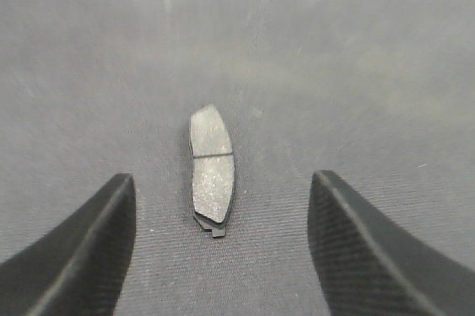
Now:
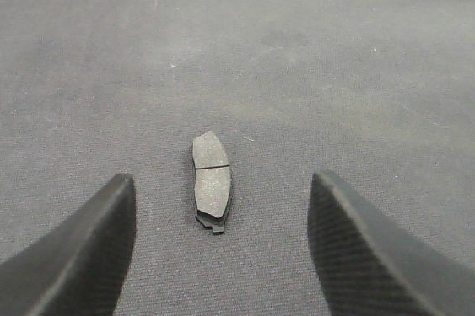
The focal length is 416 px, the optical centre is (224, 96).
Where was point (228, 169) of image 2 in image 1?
[231, 159]
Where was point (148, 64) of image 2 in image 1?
[138, 0]
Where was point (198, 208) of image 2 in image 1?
[196, 210]
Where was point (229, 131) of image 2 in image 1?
[234, 101]
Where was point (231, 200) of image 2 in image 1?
[234, 195]
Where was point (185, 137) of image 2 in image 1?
[182, 108]
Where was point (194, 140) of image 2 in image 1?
[192, 116]
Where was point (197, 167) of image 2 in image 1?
[195, 155]
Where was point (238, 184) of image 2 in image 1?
[242, 174]
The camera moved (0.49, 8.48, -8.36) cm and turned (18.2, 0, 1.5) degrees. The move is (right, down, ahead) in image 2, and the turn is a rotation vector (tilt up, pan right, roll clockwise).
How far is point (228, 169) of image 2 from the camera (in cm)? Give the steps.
In image 1: (231, 159)
Lens distortion: small
Without the rotation = (231, 159) rotated by (-18.2, 0, -1.5) degrees = (235, 306)
Shift in y = 306 - 169 = 137 px
Pixels from centre = 306 - 96 = 210 px
Depth = (focal length * move down - pixels from centre * move ahead) / shift = (416 * 8.48 - 210 * (-8.36)) / 137 = (3527.68 - (-1755.6)) / 137 = 5283.28 / 137 = 38.6 cm
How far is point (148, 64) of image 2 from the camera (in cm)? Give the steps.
In image 1: (138, 0)
Lens distortion: small
Without the rotation = (138, 0) rotated by (-18.2, 0, -1.5) degrees = (139, 136)
Shift in y = 136 - 64 = 72 px
Pixels from centre = 136 - 96 = 40 px
Depth = (focal length * move down - pixels from centre * move ahead) / shift = (416 * 8.48 - 40 * (-8.36)) / 72 = (3527.68 - (-334.4)) / 72 = 3862.08 / 72 = 53.6 cm
